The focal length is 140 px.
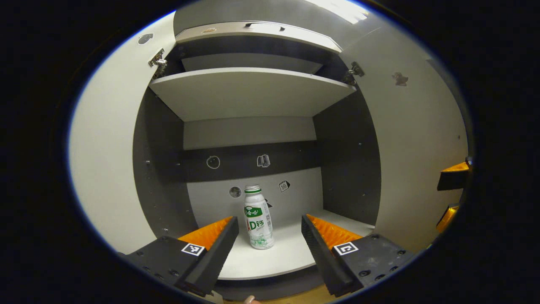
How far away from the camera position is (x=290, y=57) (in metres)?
0.34

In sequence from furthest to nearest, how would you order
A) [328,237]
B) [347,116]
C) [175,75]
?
[347,116]
[175,75]
[328,237]

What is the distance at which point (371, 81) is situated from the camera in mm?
219

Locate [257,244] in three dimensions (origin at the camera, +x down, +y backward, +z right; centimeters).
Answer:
(27.4, -28.1, -3.2)

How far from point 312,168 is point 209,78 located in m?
0.47

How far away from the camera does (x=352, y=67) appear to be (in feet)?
0.83

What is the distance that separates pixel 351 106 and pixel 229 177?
0.46 meters

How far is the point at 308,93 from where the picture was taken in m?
0.33

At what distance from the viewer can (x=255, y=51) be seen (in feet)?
0.97

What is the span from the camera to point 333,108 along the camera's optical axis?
405mm

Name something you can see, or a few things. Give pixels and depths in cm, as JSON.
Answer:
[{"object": "white bottle", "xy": [258, 219], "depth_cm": 28.4}]

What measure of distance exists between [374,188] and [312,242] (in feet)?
0.95

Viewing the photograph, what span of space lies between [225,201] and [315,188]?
0.35 meters

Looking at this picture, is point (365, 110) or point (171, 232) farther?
point (365, 110)

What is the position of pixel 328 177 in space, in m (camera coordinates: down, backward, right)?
(0.108, -0.476, 0.225)

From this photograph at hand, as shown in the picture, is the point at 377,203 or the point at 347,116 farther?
the point at 347,116

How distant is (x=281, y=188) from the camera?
18.13 inches

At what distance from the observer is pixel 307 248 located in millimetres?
255
